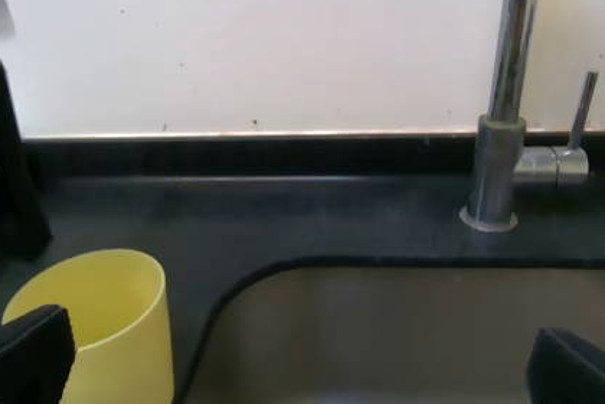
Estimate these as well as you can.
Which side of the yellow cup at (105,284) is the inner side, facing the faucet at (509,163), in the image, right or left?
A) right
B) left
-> A
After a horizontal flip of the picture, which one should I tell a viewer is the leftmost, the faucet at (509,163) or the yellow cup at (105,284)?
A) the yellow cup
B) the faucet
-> B
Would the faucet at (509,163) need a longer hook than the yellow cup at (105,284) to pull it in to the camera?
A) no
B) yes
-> B
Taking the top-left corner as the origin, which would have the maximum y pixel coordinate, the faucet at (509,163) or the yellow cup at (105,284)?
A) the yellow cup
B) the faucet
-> A
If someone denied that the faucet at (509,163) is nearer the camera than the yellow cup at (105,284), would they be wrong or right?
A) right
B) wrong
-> A
